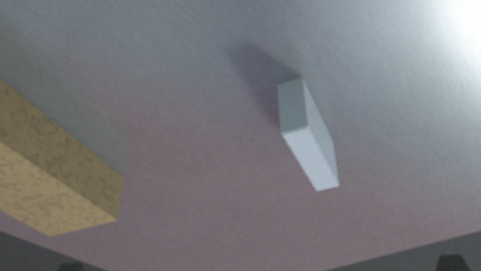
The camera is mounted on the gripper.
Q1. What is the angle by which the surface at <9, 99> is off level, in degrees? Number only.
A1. 90

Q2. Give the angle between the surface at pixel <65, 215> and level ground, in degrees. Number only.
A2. 0

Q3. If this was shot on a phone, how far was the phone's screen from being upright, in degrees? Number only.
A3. 37

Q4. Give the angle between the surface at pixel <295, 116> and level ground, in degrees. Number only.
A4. 90

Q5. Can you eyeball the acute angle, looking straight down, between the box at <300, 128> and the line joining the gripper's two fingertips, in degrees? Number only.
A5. 68

